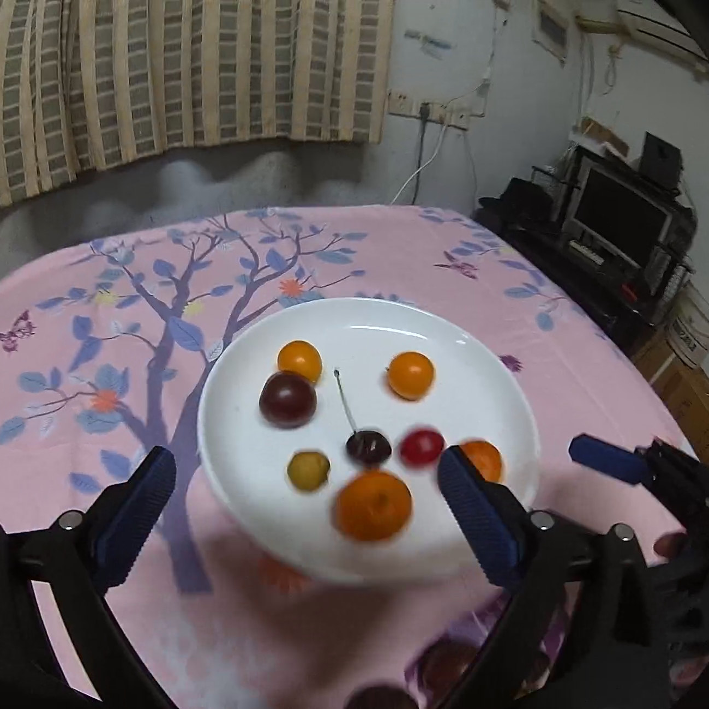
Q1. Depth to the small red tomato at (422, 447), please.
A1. about 0.206 meters

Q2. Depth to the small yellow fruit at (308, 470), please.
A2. about 0.200 meters

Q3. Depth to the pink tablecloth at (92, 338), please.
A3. about 0.300 meters

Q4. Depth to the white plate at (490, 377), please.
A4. about 0.268 meters

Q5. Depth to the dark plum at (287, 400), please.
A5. about 0.226 meters

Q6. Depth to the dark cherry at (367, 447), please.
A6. about 0.208 meters

